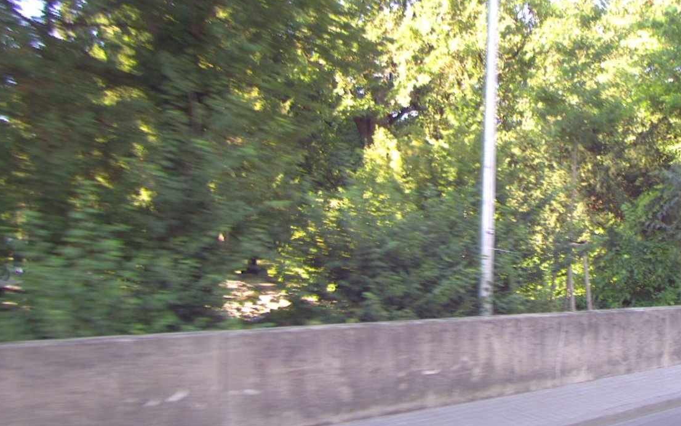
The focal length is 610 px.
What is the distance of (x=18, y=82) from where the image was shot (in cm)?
546

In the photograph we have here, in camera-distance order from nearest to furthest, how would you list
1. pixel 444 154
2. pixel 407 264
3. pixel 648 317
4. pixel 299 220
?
pixel 299 220
pixel 407 264
pixel 648 317
pixel 444 154

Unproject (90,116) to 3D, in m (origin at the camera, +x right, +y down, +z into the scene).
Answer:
(-2.27, -0.84, 6.03)

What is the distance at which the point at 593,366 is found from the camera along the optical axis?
6.90 metres

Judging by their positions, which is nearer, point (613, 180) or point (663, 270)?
point (663, 270)

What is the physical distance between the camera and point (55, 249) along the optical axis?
4487 millimetres

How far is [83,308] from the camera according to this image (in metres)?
4.56

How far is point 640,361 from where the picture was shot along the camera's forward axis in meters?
7.44

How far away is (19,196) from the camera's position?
5151mm

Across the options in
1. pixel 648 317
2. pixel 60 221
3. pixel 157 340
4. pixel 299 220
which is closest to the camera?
pixel 157 340

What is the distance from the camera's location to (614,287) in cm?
1180

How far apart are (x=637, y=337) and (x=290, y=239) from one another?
464cm

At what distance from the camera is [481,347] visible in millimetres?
5934

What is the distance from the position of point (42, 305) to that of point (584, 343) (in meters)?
5.52

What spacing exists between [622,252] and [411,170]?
5.11 metres

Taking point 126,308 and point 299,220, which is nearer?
point 126,308

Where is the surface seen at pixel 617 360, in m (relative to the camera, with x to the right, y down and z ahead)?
(3.44, 1.75, 7.15)

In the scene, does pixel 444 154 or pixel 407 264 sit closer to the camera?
pixel 407 264

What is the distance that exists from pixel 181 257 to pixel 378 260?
1870 millimetres

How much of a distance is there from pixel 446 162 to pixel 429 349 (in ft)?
16.5

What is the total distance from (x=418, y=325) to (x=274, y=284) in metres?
1.38

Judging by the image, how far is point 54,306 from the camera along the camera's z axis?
4.48 metres

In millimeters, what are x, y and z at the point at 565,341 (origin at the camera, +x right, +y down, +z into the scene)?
(2555, 1399, 6625)
